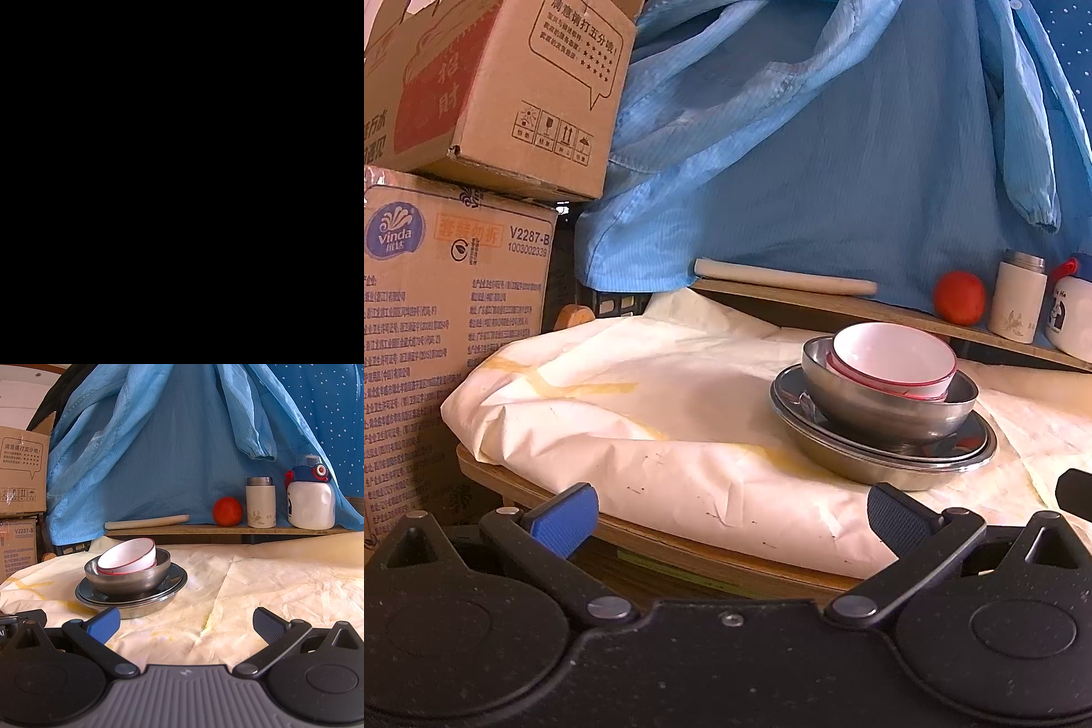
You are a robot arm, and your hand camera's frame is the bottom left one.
1. Which lies at a shorter distance from the camera: the back shelf @ column 226, row 529 or the rolling pin @ column 148, row 522?
The back shelf.
2. I'd like to know the width of the red ball @ column 227, row 511. Use centimetres.
7.1 centimetres.
3. distance from camera to the white bottle @ column 311, row 504 in centimetres?
34.5 centimetres.
4. Of the two, the flask @ column 261, row 502 and the blue garment @ column 170, row 448, which is closest to the camera?
The flask.
